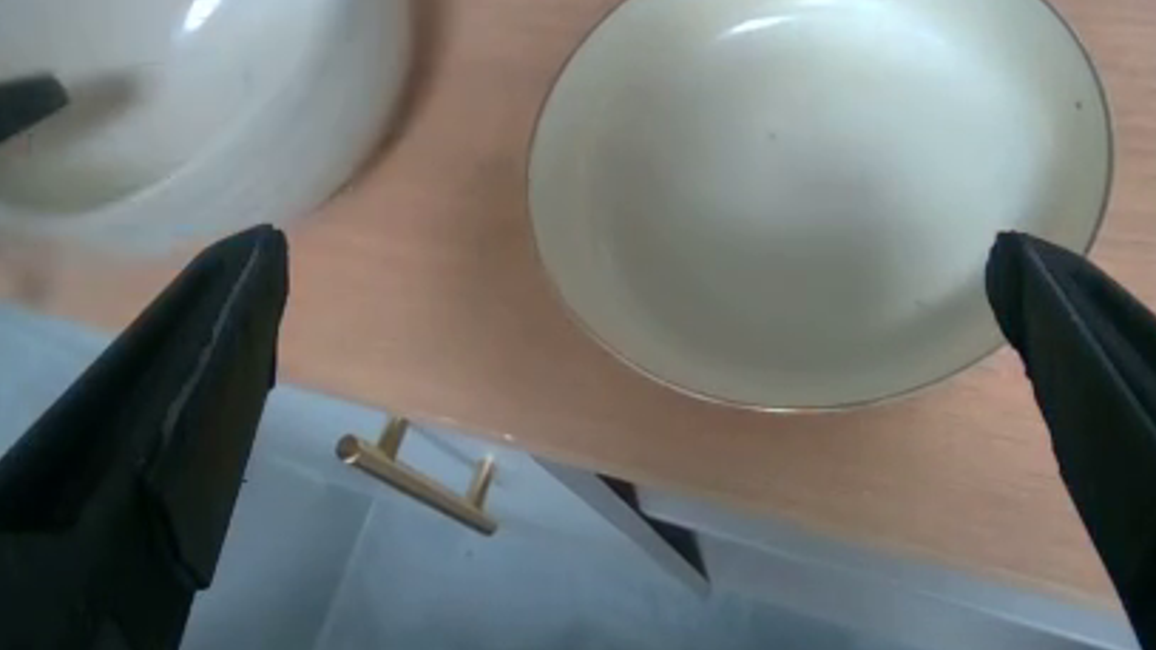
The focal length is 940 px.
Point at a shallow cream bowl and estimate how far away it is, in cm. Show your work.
Location: (822, 154)
Edge pixels: (529, 168), (1109, 168)
Apparent span = 1109 - 529 = 580 px
True span ≈ 16.9 cm
Distance from the camera = focal length × true span / apparent span = 940 × 16.9 / 580 = 27.4 cm
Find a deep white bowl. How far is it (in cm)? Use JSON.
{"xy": [197, 26], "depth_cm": 39.8}
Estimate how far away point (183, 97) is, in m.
0.39
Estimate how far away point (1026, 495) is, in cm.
23.9
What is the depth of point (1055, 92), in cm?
26.8
